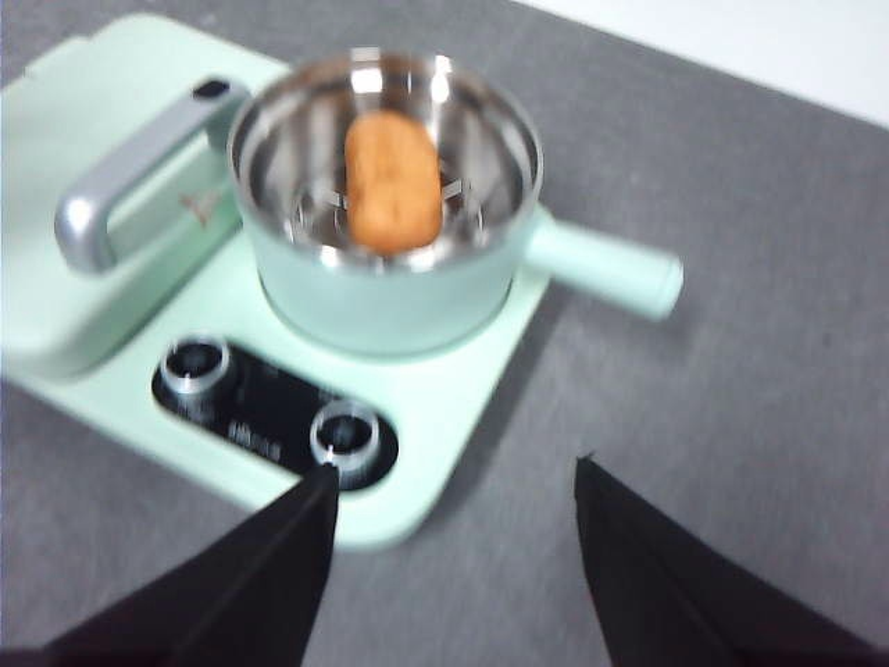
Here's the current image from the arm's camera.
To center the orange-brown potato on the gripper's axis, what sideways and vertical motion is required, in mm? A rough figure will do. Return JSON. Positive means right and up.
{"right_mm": -32, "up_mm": 27}
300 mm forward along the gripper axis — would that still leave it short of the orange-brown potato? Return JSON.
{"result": false}
